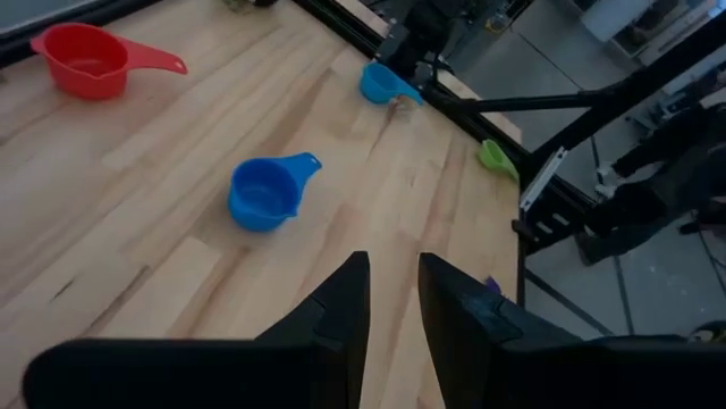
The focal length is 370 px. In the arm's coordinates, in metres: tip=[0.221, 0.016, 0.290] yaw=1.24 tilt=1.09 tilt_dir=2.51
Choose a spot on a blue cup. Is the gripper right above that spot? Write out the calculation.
Blue cup: pixel (270, 180)
Spot straight below the gripper: below the picture
Offset right in the picture ≈ 0.005 m
Offset up in the picture ≈ 0.251 m
Picture right, in the arm's axes = (cos(yaw), sin(yaw)) = (cos(1.24), sin(1.24)) = (0.325, 0.946)
Picture up, in the arm's axes = (-sin(yaw), cos(yaw)) = (-0.946, 0.325)
Move = offset right · picture right + offset up · picture up = 0.005 · (0.325, 0.946) + 0.251 · (-0.946, 0.325) = (-0.236, 0.086) m
Goal = tip + move = (0.221, 0.016) + (-0.236, 0.086) = (-0.015, 0.102) m
Length of the move = √((-0.236)² + 0.086²) = 0.251 m
Lined up (within 0.02 m)? 0.251 ≥ 0.02, so no
